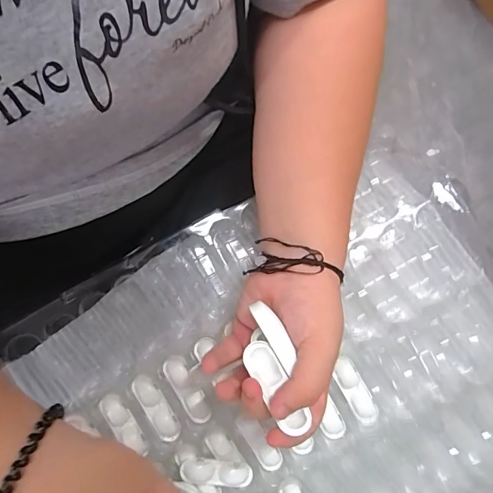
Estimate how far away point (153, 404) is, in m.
0.347
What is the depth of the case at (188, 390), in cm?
35.4
